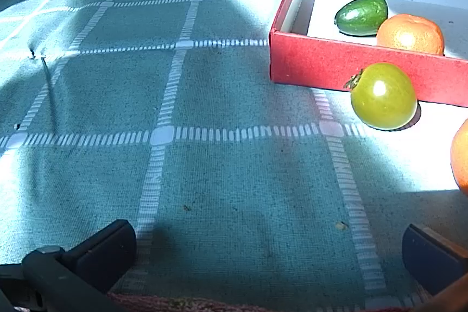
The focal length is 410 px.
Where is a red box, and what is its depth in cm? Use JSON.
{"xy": [443, 80], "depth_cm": 21.8}
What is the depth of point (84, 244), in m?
0.106
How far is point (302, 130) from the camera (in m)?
0.212
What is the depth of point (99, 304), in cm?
7.0
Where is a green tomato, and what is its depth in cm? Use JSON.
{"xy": [382, 95], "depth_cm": 19.5}
